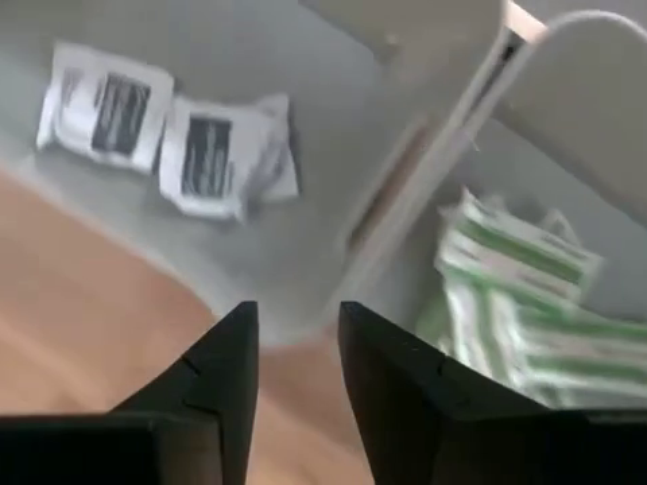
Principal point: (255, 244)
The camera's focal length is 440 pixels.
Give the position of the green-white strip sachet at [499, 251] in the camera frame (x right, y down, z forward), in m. [0.103, 0.004, 0.189]
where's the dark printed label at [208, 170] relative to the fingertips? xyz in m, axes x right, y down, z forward [-0.036, -0.052, 0.093]
